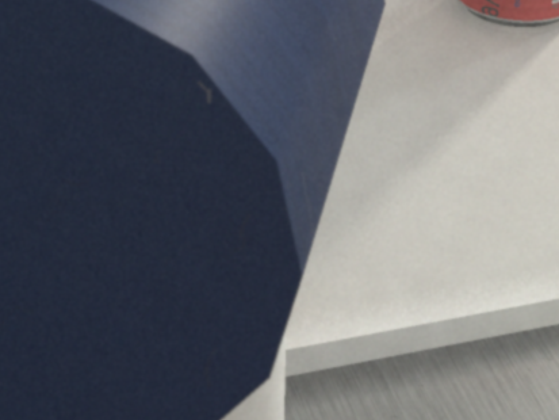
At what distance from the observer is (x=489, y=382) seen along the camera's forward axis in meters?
0.537

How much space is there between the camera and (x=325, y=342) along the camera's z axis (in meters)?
0.536

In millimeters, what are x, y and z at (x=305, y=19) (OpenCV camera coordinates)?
(4, -33, 306)

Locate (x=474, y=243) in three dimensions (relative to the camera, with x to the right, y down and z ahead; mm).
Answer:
(65, 11, 584)

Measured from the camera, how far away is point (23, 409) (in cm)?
30.8

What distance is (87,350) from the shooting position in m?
0.298

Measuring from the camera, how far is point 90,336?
0.297 metres

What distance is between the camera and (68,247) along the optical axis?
0.288 meters

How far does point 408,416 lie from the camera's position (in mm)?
522

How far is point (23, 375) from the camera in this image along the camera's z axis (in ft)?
0.997

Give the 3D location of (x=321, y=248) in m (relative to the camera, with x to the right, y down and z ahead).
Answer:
(0.014, 0.013, 0.579)

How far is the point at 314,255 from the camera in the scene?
57.6cm
